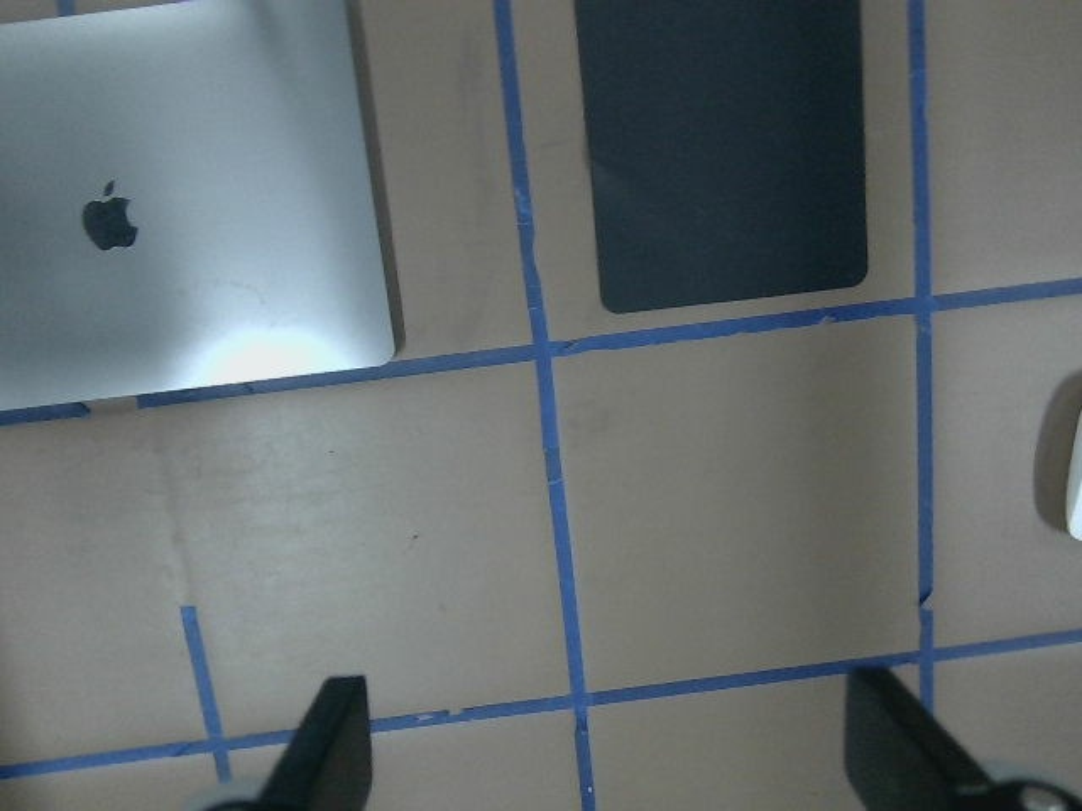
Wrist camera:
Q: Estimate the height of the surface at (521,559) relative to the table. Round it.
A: 0.00 metres
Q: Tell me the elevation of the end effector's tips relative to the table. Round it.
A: 0.34 metres
